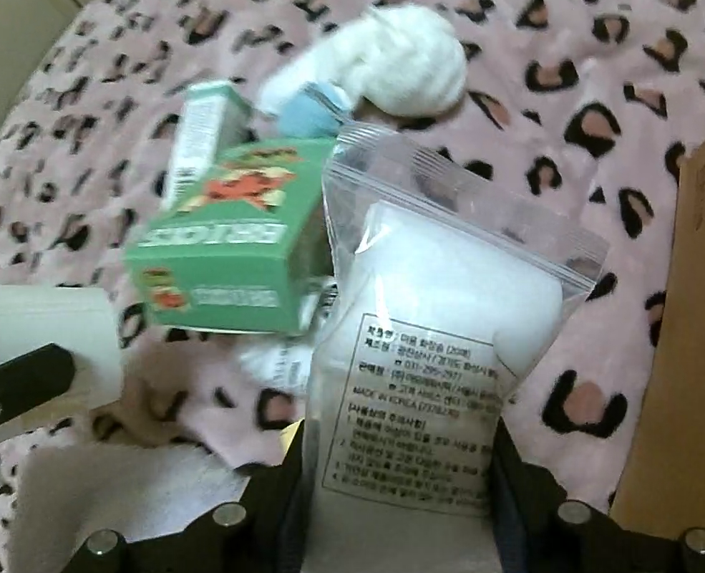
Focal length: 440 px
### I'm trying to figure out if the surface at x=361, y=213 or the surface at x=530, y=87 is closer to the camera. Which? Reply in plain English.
The surface at x=361, y=213 is in front.

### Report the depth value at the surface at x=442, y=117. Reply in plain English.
The surface at x=442, y=117 sits about 25.5 centimeters away.

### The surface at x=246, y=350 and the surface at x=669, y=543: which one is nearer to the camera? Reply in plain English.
The surface at x=669, y=543 is nearer.

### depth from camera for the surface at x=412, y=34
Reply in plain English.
Approximately 22.2 centimeters.

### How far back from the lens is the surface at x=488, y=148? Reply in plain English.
It's roughly 24.2 centimeters from the lens.

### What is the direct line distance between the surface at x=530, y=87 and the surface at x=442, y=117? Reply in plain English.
It's about 6.3 centimeters.

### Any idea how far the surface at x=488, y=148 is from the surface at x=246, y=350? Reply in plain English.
That's roughly 18.2 centimeters.

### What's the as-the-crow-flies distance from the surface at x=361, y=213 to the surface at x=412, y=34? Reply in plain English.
approx 17.2 centimeters

